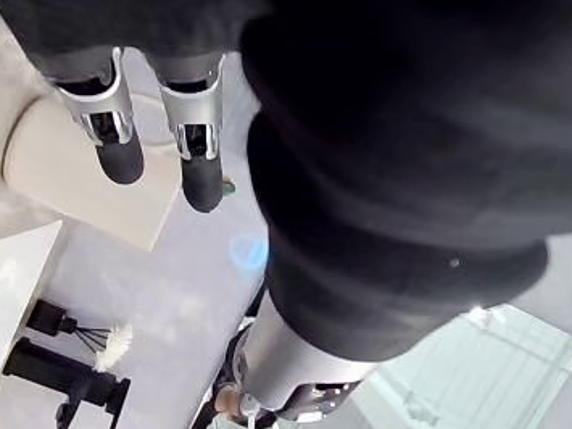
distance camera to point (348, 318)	8.5 cm
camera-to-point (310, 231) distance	7.7 cm
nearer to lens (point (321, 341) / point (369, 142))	Point (369, 142)
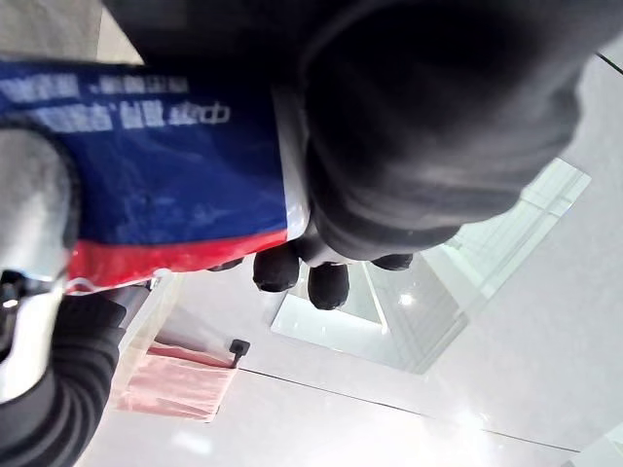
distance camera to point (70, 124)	7.2 cm
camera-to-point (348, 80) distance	6.1 cm
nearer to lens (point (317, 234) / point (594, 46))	Point (594, 46)
